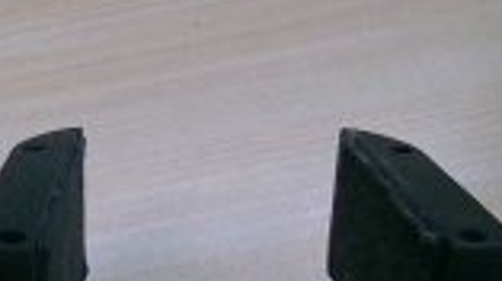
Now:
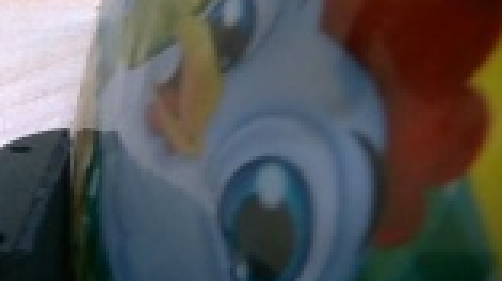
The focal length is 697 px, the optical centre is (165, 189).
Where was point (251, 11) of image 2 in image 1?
out of view
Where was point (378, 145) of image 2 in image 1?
out of view
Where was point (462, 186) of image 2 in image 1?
out of view
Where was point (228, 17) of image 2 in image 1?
out of view
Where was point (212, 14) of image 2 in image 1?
out of view
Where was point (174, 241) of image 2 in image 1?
out of view
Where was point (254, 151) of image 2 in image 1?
out of view
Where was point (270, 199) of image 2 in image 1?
out of view
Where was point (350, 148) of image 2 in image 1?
out of view
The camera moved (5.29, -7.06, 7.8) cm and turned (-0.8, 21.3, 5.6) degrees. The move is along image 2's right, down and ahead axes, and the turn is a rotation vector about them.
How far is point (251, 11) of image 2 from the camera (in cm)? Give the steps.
Match in image 1: out of view, so can't triangulate
Estimated depth ≈ 5.9 cm
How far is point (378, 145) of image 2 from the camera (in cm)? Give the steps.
Match in image 1: out of view, so can't triangulate
Estimated depth ≈ 5.1 cm
